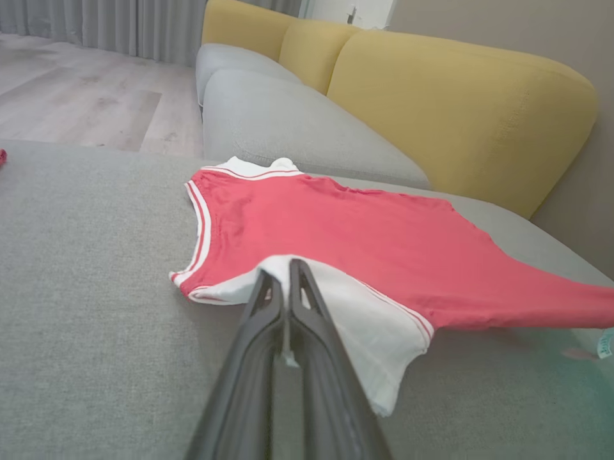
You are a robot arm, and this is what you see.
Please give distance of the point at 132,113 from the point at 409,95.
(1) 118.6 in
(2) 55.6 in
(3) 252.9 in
2
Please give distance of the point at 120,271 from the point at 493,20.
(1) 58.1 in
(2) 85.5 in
1
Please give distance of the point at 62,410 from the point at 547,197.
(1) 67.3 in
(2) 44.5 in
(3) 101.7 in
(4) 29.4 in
2
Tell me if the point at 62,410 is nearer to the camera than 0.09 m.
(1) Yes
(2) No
2
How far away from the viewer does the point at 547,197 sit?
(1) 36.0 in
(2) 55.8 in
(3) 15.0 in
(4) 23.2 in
1
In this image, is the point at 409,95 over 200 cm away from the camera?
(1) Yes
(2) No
2
